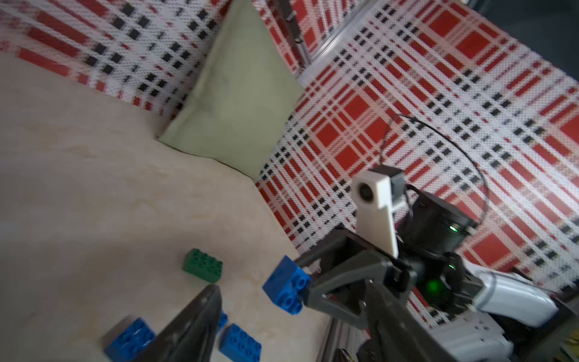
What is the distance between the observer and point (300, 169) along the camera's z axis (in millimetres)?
828

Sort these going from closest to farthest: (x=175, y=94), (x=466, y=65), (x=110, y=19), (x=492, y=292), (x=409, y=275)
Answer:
(x=409, y=275)
(x=492, y=292)
(x=110, y=19)
(x=175, y=94)
(x=466, y=65)

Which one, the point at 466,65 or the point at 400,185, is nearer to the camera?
the point at 400,185

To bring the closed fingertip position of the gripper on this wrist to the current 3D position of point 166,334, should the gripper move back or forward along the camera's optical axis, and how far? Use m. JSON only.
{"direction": "back", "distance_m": 0.031}

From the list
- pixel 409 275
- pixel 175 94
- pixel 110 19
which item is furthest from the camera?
pixel 175 94

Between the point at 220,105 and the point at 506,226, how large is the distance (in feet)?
2.90

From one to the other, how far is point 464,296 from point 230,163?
24.86 inches

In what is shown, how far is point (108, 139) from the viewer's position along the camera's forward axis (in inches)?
14.98

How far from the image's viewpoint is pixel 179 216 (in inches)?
15.62

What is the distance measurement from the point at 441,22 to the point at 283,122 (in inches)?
24.94

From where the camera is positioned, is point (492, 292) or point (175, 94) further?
point (175, 94)

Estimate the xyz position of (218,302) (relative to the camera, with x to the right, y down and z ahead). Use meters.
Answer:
(-0.035, 0.055, 0.096)

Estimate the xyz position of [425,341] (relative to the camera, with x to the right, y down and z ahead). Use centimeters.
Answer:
(4.0, 4.6, 6.1)

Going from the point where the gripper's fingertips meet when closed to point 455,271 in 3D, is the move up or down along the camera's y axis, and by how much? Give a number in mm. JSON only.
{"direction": "down", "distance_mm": 53}

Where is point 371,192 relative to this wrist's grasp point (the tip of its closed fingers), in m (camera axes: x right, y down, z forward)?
(0.077, -0.038, 0.103)

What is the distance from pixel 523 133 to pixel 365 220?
0.75 m

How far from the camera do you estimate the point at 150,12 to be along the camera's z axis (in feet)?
1.43

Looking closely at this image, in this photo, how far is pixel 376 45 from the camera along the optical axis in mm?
771

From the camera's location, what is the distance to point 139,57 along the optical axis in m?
0.49

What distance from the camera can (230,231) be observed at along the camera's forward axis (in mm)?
492

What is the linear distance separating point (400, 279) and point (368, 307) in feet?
0.41

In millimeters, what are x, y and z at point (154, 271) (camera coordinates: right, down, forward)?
(-201, 126, 295)

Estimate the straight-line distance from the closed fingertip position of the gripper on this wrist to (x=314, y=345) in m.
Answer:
0.49

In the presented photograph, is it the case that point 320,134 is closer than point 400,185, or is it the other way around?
point 400,185

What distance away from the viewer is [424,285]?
0.846ft

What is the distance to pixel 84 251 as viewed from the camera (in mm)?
246

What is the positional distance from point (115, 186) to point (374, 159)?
0.72m
